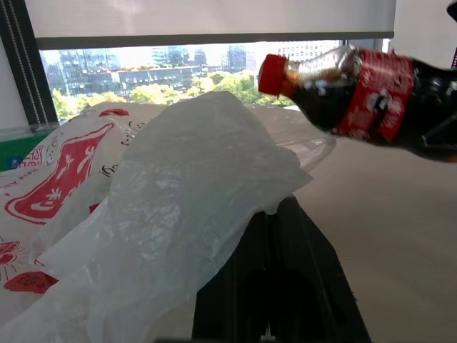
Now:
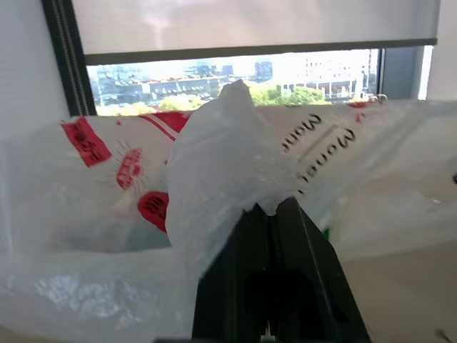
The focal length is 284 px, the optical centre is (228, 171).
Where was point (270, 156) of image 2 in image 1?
moved
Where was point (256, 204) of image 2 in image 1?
moved
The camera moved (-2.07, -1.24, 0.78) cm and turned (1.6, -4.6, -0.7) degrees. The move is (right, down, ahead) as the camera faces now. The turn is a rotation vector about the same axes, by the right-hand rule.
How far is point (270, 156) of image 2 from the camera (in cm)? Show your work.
In image 1: it moved, so can't triangulate
Depth by eye: about 9.3 cm
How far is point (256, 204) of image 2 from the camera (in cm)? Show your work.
In image 1: it moved, so can't triangulate
Depth by eye: about 8.1 cm
